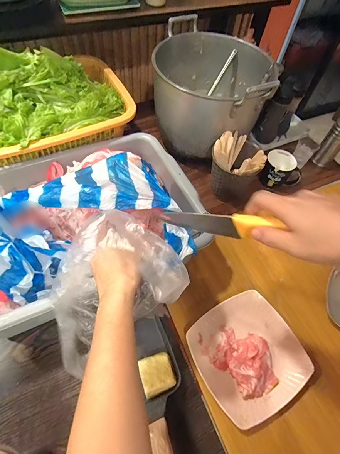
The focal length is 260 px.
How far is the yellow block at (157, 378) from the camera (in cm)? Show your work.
Edges: (149, 356), (161, 394)
Actual size: about 7.8 cm
Size in pixels = sqrt((161 - 149)^2 + (394 - 356)^2) = 40 px
Depth = focal length * actual size / size in pixels = 260 * 7.8 / 40 = 50.7 cm
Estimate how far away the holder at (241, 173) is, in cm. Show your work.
Edges: (235, 131), (235, 201)
Actual size: about 19.8 cm
Size in pixels = 201 - 131 = 70 px
Depth = focal length * actual size / size in pixels = 260 * 19.8 / 70 = 73.5 cm
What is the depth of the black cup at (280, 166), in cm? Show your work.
Edges: (286, 150), (270, 188)
Actual size: about 12.4 cm
Size in pixels = sqrt((286 - 270)^2 + (188 - 150)^2) = 41 px
Depth = focal length * actual size / size in pixels = 260 * 12.4 / 41 = 78.6 cm
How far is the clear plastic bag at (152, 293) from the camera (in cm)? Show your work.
Edges: (61, 361), (181, 260)
Actual size: about 23.5 cm
Size in pixels = sqrt((181 - 61)^2 + (361 - 260)^2) = 157 px
Depth = focal length * actual size / size in pixels = 260 * 23.5 / 157 = 38.9 cm
